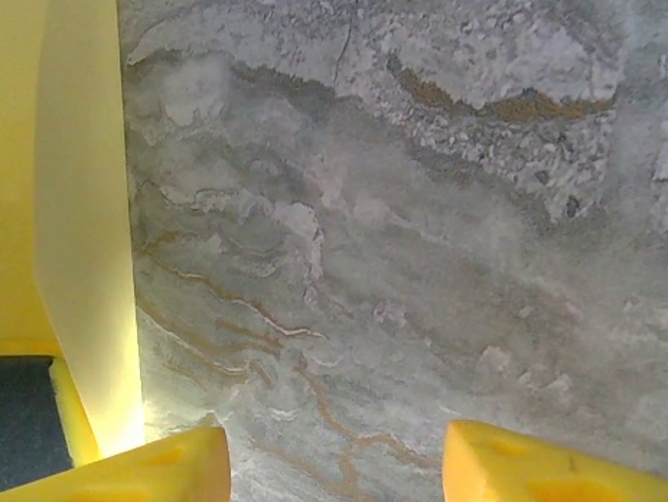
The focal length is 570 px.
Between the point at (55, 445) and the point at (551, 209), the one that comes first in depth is the point at (551, 209).
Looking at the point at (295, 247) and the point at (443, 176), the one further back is the point at (295, 247).
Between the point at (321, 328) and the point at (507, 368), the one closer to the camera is the point at (507, 368).
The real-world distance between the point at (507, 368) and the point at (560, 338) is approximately 1.2 cm.
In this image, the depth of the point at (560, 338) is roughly 9.6 cm.
